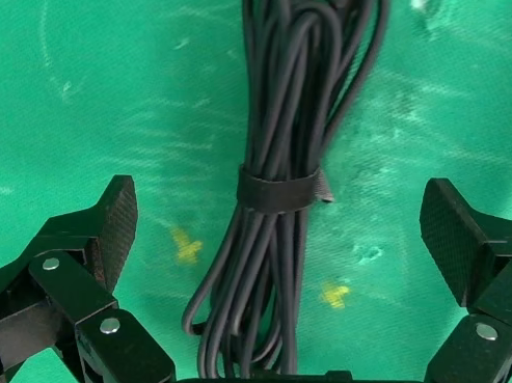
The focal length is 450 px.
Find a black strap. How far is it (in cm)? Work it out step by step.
Location: (267, 196)
Opposite edges: (237, 190), (318, 192)
Size in pixels = sqrt((318 - 237)^2 + (192 - 190)^2) = 81 px
Physical size: about 2.8 cm
Depth = focal length * physical size / size in pixels = 450 * 2.8 / 81 = 15.6 cm
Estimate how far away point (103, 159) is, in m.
0.176
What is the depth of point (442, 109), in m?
0.165
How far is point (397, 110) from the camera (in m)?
0.166
